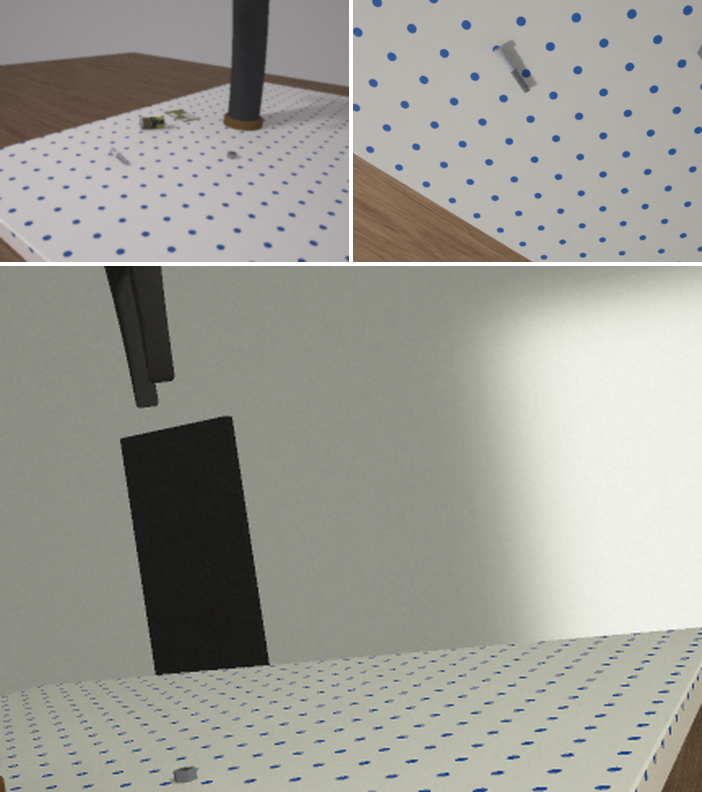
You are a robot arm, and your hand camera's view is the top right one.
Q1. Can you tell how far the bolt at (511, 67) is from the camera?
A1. 382 mm

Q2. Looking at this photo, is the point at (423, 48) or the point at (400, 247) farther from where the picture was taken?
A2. the point at (400, 247)

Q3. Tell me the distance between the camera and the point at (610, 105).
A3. 408 mm

